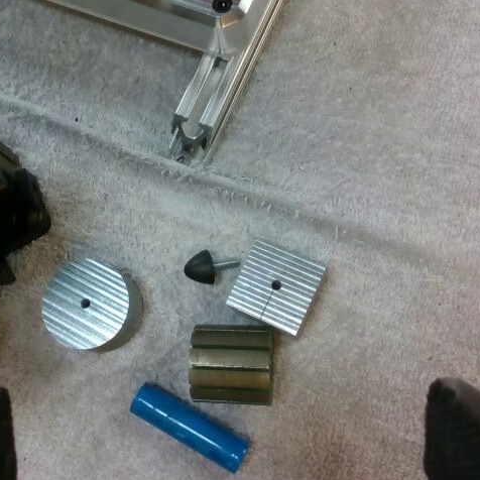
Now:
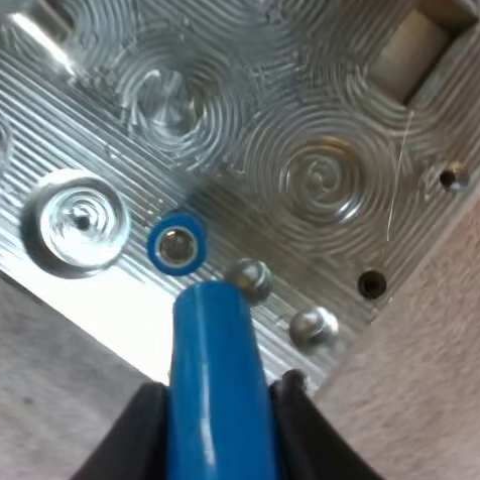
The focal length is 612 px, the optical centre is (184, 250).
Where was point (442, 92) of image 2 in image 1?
out of view
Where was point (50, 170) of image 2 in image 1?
out of view
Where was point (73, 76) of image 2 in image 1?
out of view
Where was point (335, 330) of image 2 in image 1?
out of view
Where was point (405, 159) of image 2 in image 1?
out of view
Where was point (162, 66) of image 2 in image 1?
out of view
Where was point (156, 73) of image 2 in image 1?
out of view
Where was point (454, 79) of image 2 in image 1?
out of view
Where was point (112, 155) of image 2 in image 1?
out of view
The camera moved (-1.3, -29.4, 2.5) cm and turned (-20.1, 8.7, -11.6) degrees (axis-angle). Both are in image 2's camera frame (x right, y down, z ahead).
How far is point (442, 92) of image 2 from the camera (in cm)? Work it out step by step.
Match in image 1: out of view, so can't triangulate
Estimated depth ≈ 21.5 cm
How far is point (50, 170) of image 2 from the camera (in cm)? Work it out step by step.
Match in image 1: out of view, so can't triangulate
Estimated depth ≈ 22.2 cm
